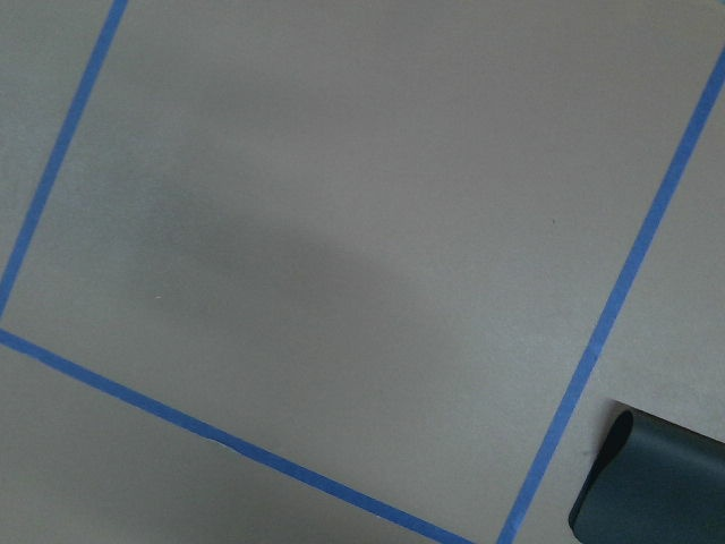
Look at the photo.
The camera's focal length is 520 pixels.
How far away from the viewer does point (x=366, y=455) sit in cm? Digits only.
35.9
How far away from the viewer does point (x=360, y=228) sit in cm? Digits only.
35.1
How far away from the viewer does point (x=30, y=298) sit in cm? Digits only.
35.5
